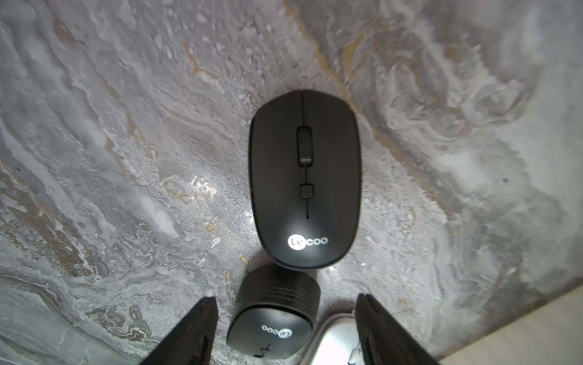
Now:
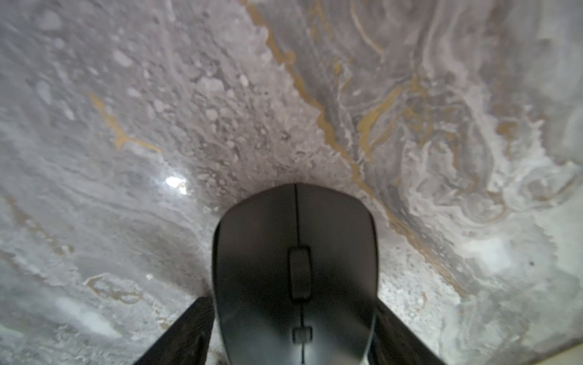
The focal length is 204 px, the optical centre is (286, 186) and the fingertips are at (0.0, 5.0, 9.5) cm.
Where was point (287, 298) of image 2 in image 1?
[296, 163]
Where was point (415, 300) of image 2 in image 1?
[405, 215]
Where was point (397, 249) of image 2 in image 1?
[382, 161]
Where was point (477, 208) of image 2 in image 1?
[443, 123]
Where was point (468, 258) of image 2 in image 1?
[444, 172]
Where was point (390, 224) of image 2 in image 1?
[373, 136]
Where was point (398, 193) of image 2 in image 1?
[377, 109]
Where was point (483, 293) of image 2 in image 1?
[466, 211]
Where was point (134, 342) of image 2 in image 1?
[187, 242]
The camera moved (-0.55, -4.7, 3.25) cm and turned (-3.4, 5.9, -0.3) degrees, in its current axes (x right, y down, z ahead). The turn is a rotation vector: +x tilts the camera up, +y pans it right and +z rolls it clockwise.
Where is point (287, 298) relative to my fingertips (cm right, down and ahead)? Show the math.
Same point in image 1: (296, 163)
Lens distortion: small
With the camera's turn undone = (296, 163) rotated by (3.4, -5.9, 0.3) degrees = (275, 151)
Shift in y = 151 - 298 = -147 px
Pixels from centre = 151 - 186 = -35 px
Depth = (focal length * move down - pixels from centre * move ahead) / shift = (204 * (-4.7) - (-35) * 3.25) / (-147) = (-958.8 - (-113.75)) / (-147) = -845.05 / (-147) = 5.7 cm
Right of the camera: about 0.0 cm
Down from the camera: about 2.9 cm
From the fingertips = (right, down, depth) - fingertips = (0.0, 2.9, 5.7) - (0.0, 5.0, 9.5) = (0.0, -2.1, -3.8) cm
If I closed now, would that point be between the fingertips? no
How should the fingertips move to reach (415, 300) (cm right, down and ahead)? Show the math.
Same point in image 1: (405, 215)
Lens distortion: small
With the camera's turn undone = (405, 215) rotated by (3.4, -5.9, 0.3) degrees = (378, 202)
Shift in y = 202 - 300 = -98 px
Pixels from centre = 202 - 186 = 16 px
Depth = (focal length * move down - pixels from centre * move ahead) / shift = (204 * (-4.7) - 16 * 3.25) / (-98) = (-958.8 - 52) / (-98) = -1010.8 / (-98) = 10.3 cm
Right of the camera: about 6.5 cm
Down from the camera: about 5.4 cm
From the fingertips = (right, down, depth) - fingertips = (6.5, 5.4, 10.3) - (0.0, 5.0, 9.5) = (6.5, 0.4, 0.8) cm
If I closed now, would that point be between the fingertips? no
